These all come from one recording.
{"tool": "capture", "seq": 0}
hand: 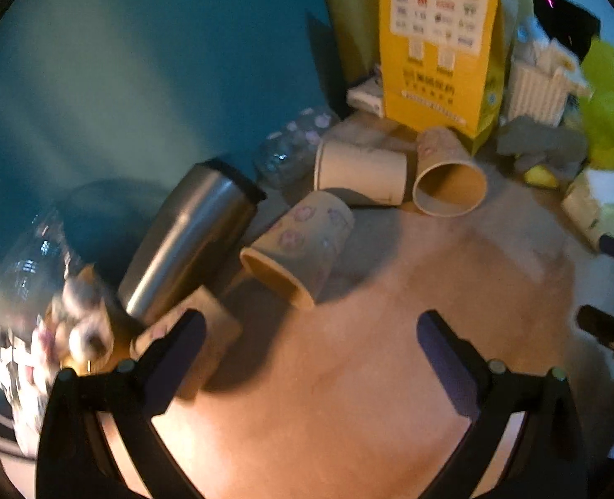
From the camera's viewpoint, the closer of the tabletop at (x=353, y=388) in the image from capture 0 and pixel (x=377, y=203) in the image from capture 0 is the tabletop at (x=353, y=388) in the image from capture 0.
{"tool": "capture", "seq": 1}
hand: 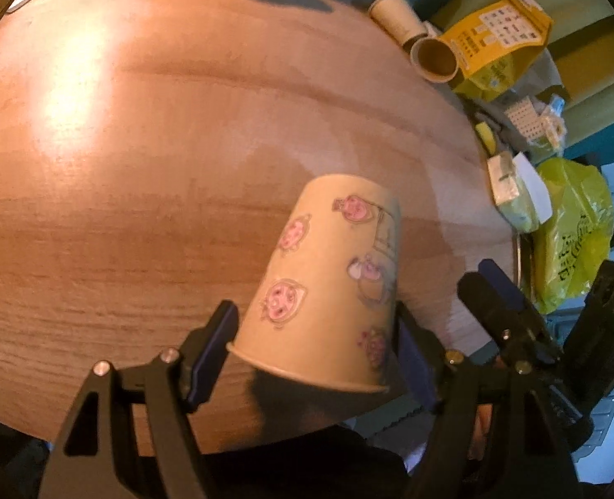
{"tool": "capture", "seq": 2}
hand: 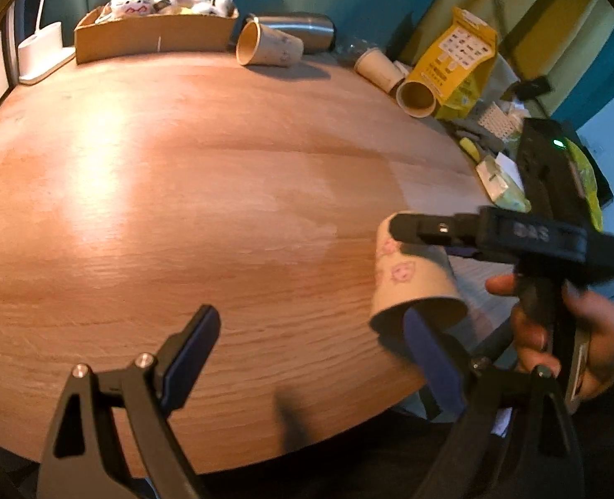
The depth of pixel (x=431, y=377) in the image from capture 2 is 81 mm.
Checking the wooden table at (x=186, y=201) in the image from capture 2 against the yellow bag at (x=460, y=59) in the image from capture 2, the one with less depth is the wooden table.
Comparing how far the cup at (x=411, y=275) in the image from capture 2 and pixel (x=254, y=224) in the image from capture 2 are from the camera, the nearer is the cup at (x=411, y=275) in the image from capture 2.
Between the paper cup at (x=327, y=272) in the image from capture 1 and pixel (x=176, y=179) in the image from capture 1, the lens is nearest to the paper cup at (x=327, y=272) in the image from capture 1.
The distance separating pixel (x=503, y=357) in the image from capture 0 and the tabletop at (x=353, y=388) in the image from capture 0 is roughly 132 mm.
